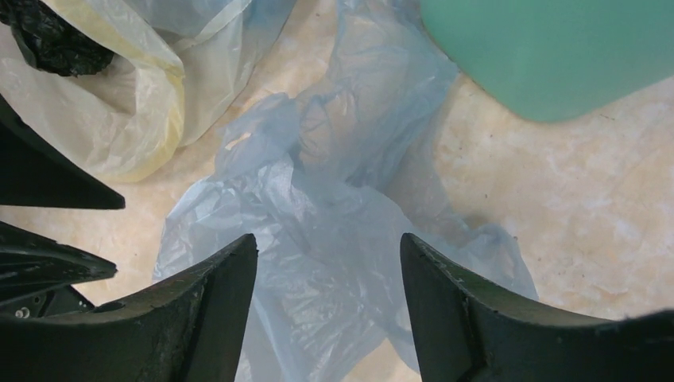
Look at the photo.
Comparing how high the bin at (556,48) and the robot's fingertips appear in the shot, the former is higher.
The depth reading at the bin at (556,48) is 0.18 m.
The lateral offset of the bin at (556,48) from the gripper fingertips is 0.12 m to the right.
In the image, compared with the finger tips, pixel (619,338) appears lower.
